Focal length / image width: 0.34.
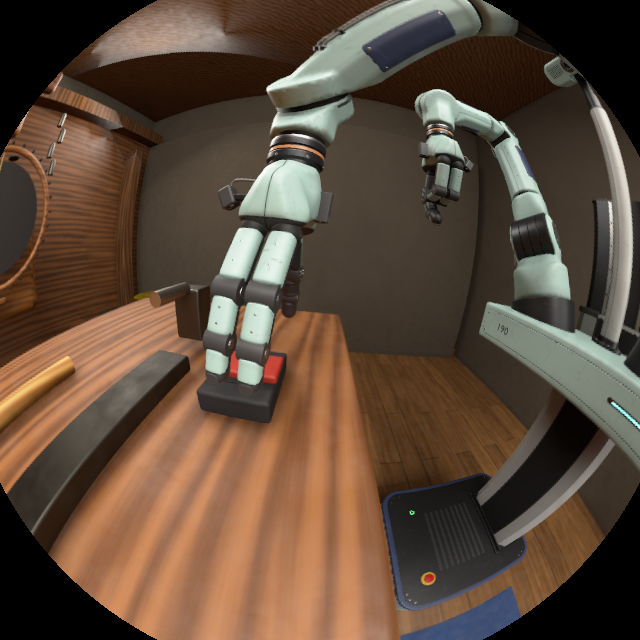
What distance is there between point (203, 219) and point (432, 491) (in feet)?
8.978

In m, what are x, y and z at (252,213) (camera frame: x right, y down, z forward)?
(-0.055, -0.086, 0.155)

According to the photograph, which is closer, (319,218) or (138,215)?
(319,218)

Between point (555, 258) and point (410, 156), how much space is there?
215.9 cm

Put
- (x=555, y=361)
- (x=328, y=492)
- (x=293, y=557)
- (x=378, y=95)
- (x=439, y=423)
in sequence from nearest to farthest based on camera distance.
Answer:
(x=293, y=557)
(x=328, y=492)
(x=555, y=361)
(x=439, y=423)
(x=378, y=95)

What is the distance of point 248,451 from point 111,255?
2.794 m

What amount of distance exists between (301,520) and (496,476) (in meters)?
0.793

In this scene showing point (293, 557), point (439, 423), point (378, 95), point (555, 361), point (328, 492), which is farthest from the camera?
point (378, 95)

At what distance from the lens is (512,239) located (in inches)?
13.08

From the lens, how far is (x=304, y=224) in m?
0.168

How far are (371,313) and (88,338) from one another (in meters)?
2.178

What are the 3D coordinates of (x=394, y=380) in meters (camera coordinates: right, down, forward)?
(0.669, 0.544, 1.815)

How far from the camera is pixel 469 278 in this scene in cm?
203.5

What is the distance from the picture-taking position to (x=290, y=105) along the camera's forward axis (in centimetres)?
13.8

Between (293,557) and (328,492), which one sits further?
(328,492)

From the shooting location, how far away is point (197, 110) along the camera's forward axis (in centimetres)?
150.5

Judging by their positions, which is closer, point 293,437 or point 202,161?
point 293,437

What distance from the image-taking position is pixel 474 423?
1.219 meters

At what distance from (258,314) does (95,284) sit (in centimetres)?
268.0

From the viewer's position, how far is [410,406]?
146.2cm

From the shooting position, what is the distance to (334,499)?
0.501 feet

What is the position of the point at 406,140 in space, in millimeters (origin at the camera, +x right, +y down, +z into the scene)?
(911, -1891, 1595)

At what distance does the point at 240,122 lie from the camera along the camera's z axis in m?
1.629
